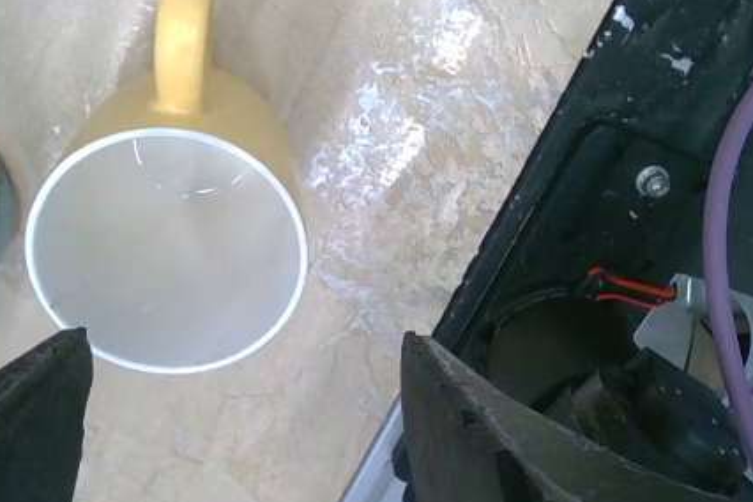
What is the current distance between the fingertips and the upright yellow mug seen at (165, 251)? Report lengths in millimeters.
148 mm
